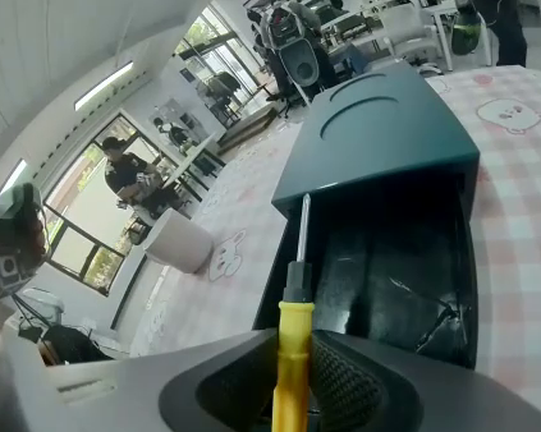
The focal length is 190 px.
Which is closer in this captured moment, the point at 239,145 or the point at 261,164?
the point at 261,164

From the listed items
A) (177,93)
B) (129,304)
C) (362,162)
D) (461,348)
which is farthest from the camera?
(177,93)

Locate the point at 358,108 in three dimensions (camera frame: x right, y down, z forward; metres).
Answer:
(0.087, -0.115, 0.178)

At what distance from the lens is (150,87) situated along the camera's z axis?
4.305 meters

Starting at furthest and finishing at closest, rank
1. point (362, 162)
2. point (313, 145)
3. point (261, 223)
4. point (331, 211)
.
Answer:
point (261, 223) → point (313, 145) → point (331, 211) → point (362, 162)

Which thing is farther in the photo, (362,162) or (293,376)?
(362,162)

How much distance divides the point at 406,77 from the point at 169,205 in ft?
9.031

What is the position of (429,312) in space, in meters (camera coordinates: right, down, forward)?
(0.098, 0.058, 0.087)

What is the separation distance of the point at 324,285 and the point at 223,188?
0.409 metres

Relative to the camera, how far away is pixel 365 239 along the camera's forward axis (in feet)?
0.487

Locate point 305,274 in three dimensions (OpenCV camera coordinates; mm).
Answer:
(19, 32, 102)

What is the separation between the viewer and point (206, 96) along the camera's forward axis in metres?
5.229

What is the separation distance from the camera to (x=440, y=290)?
0.089 metres

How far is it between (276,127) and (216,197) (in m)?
3.289

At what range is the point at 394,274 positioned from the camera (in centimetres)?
11.7

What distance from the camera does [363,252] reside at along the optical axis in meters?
0.143

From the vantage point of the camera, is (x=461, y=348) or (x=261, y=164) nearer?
(x=461, y=348)

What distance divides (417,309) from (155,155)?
6.163m

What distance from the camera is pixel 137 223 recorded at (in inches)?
149.81

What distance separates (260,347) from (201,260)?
268 mm

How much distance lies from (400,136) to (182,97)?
20.394 ft

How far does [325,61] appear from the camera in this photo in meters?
1.610

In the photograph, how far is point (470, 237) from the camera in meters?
0.068
